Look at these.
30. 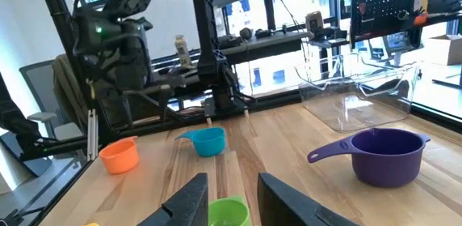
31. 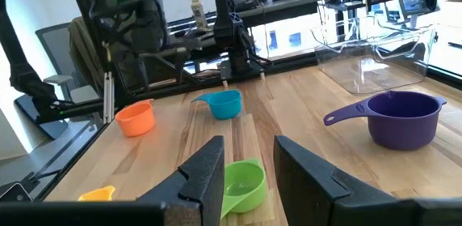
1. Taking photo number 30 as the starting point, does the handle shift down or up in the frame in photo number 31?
up
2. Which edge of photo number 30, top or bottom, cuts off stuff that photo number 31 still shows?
bottom
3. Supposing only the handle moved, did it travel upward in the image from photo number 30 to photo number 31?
yes
